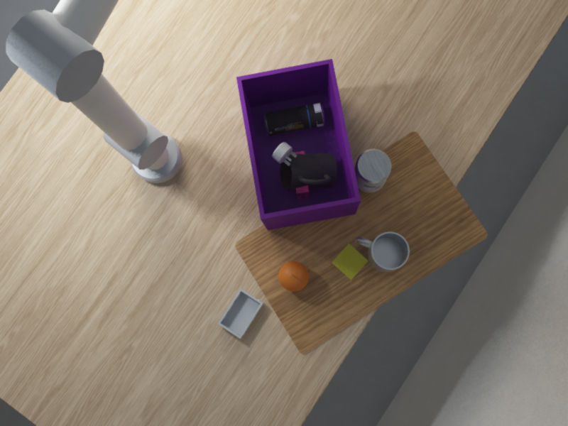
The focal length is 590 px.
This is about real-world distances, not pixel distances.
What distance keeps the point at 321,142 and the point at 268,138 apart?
12.4 cm

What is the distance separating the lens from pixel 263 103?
4.472ft

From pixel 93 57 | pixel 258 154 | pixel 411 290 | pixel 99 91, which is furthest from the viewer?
pixel 411 290

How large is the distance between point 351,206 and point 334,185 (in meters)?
0.136

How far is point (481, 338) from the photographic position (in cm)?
148.5

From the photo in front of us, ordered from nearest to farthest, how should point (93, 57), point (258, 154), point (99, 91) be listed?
point (93, 57)
point (99, 91)
point (258, 154)

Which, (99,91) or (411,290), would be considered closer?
(99,91)

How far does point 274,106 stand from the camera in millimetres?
1372

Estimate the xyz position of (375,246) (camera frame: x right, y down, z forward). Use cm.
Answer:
(20.3, 7.3, 130.7)

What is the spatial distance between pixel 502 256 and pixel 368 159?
2.627 ft

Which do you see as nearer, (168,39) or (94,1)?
(94,1)

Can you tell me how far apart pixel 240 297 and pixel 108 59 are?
0.653 m

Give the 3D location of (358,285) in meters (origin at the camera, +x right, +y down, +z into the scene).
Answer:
(0.165, 0.160, 1.300)

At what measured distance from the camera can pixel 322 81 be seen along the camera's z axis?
1.294m

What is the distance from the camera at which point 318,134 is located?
4.447 feet

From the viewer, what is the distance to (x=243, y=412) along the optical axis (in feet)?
4.179

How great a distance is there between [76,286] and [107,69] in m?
0.518

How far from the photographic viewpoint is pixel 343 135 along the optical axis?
3.871 ft

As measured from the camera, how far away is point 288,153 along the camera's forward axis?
4.004 feet

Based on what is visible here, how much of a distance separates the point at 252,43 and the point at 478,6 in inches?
21.23

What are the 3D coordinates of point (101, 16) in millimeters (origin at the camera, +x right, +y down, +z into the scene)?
(-263, -283, 851)

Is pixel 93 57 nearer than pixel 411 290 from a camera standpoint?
Yes

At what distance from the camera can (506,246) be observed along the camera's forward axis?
1.840 m
